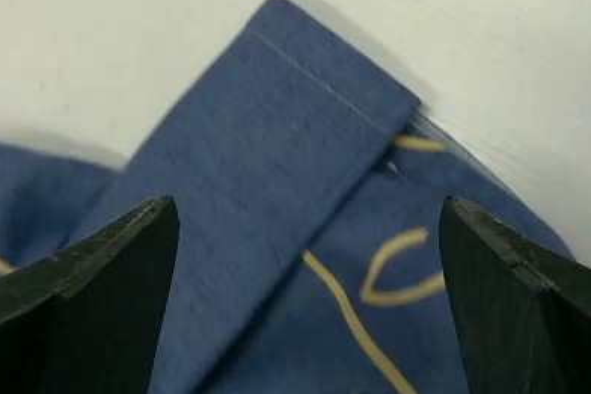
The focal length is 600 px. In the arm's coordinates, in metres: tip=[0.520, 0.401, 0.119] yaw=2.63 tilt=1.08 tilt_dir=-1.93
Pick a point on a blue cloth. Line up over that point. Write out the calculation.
Blue cloth: at (308, 370)
Spot straight below the gripper: (374, 223)
Offset right in the picture ≈ -0.025 m
Offset up in the picture ≈ -0.055 m
Picture right, in the arm's axes = (cos(yaw), sin(yaw)) = (cos(2.63), sin(2.63)) = (-0.872, 0.490)
Picture up, in the arm's axes = (-sin(yaw), cos(yaw)) = (-0.490, -0.872)
Move = offset right * picture right + offset up * picture up = -0.025 * (-0.872, 0.490) + (-0.055) * (-0.490, -0.872) = (0.049, 0.036) m
Target = tip + move = (0.520, 0.401) + (0.049, 0.036) = (0.569, 0.437) m
Distance to move = sqrt(0.049^2 + 0.036^2) = 0.061 m
Already lined up (within 0.02 m)? 0.061 >= 0.02, so no
